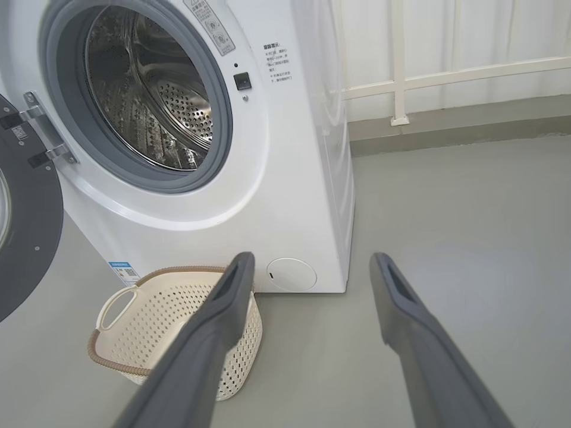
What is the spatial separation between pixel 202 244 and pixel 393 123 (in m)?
0.90

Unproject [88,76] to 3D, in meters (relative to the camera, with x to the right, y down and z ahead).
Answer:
(-0.362, -0.253, 0.550)

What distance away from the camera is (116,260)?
71.9cm

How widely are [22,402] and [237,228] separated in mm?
602

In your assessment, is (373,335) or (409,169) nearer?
(373,335)

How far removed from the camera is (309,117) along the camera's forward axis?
406 millimetres

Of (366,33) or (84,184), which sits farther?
(366,33)

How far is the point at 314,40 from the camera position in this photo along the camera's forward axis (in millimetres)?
425

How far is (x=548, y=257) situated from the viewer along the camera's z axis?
57.0cm

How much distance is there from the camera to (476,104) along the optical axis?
1.15m

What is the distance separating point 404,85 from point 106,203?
3.397 feet

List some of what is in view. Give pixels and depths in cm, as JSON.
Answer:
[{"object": "white railing", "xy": [487, 71], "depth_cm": 98.0}]

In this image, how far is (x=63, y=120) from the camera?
52.8cm

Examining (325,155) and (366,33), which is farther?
(366,33)

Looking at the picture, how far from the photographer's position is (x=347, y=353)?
520 millimetres

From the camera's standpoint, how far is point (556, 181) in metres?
0.76

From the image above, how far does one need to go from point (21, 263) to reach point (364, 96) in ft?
3.62

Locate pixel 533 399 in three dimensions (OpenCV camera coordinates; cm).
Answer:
(35.0, 26.4, 38.4)
